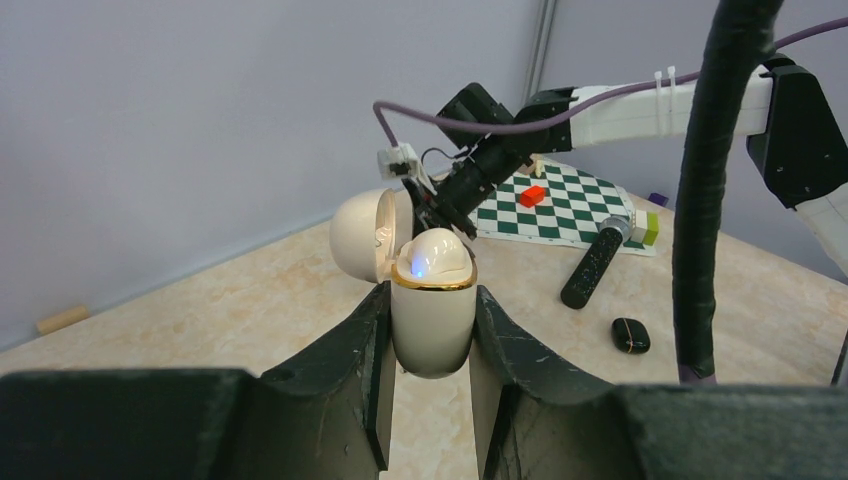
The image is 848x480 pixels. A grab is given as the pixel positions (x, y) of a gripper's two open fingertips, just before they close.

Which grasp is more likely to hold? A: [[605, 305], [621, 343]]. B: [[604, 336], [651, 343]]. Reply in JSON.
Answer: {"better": "B", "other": "finger_hits_object"}

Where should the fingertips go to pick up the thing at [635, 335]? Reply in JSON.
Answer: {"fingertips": [[599, 338], [655, 337]]}

